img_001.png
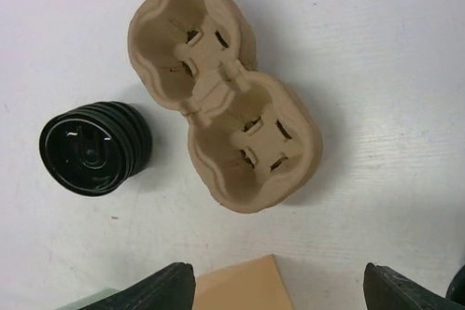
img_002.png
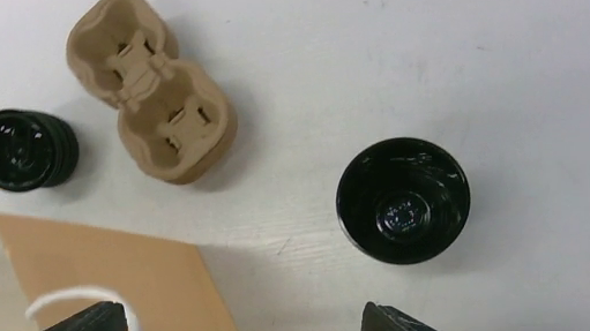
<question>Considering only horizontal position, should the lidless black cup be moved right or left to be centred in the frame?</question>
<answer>Left.</answer>
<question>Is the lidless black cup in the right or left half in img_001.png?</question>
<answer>Left.</answer>
